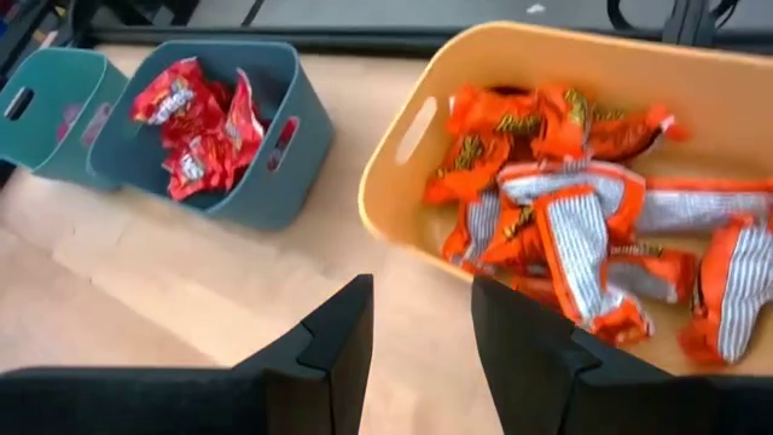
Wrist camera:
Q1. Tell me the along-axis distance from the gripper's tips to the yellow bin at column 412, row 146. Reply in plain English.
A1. Along where the gripper points, the separation between its tips and the yellow bin at column 412, row 146 is 15.4cm.

